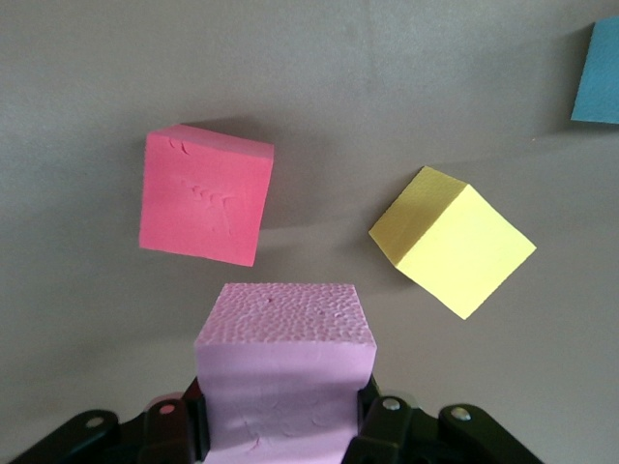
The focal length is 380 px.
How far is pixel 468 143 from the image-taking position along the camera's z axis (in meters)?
0.252

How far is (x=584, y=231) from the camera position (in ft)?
0.924

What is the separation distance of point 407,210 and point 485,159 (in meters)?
0.071

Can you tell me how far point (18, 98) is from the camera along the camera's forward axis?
22.0cm

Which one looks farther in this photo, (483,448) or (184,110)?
(184,110)

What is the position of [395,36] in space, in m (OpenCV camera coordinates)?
(0.050, -0.119, 0.225)

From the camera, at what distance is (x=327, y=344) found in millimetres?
122

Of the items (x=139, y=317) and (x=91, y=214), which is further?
(x=139, y=317)

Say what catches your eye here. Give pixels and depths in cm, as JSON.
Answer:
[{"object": "yellow block", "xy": [449, 242], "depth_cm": 21.1}, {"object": "red block", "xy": [203, 193], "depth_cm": 19.1}]

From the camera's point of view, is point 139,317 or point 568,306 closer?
point 139,317

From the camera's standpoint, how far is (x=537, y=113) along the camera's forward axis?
24.8 cm

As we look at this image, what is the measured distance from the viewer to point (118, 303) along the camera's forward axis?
271 mm

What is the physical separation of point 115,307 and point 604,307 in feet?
1.274

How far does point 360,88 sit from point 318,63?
0.030 m

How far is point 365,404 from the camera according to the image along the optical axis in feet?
0.398

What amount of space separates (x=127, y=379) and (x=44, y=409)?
0.072 metres

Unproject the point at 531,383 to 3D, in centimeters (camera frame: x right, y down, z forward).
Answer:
(19.5, 13.3, 32.9)

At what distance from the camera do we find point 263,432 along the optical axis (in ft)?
0.407
